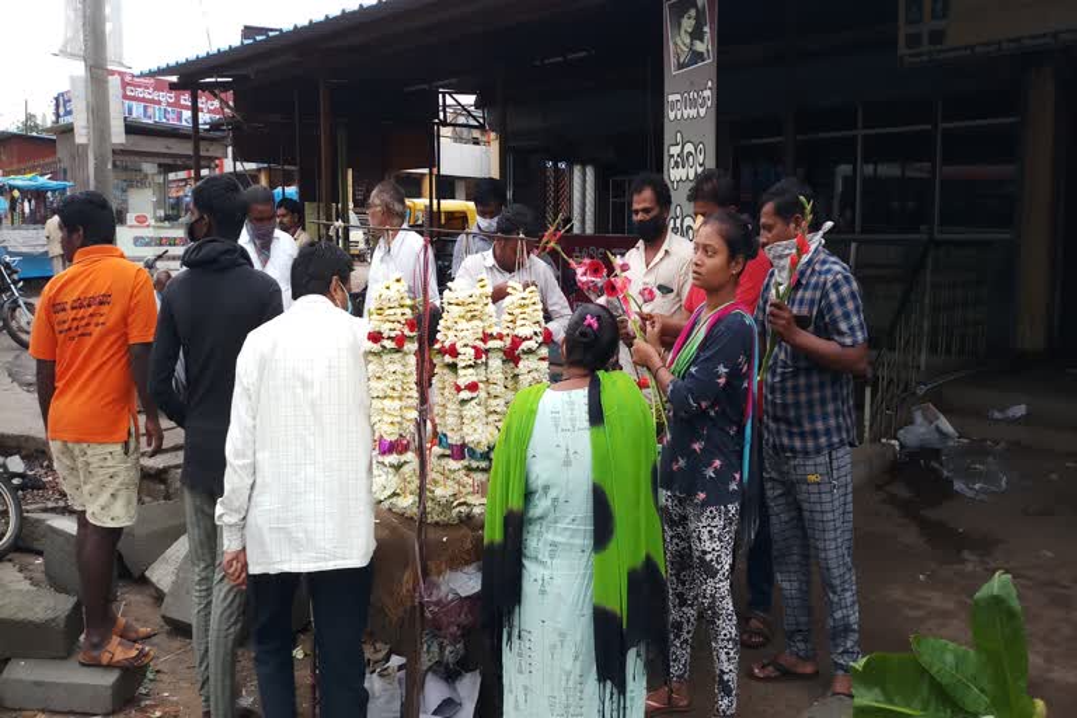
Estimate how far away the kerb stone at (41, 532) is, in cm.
570.3
